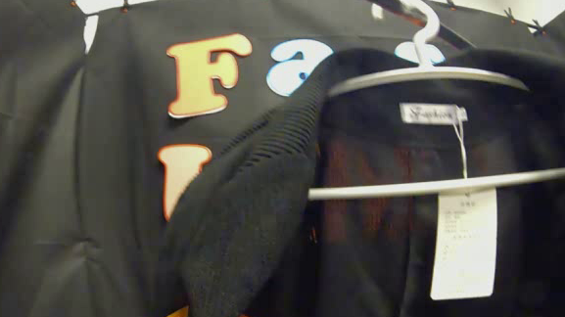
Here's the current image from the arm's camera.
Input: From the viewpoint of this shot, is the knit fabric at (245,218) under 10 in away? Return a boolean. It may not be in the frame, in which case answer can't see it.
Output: True.
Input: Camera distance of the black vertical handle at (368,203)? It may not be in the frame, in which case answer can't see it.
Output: can't see it
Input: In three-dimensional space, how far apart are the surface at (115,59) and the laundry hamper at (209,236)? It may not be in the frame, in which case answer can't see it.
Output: can't see it
